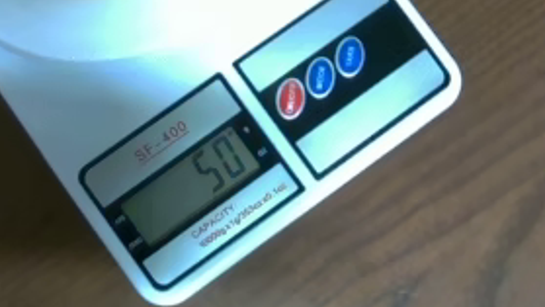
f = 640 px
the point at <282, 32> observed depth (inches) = 10
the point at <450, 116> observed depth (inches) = 11
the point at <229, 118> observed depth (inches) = 10
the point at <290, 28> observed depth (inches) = 10
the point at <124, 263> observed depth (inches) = 9
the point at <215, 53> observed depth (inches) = 10
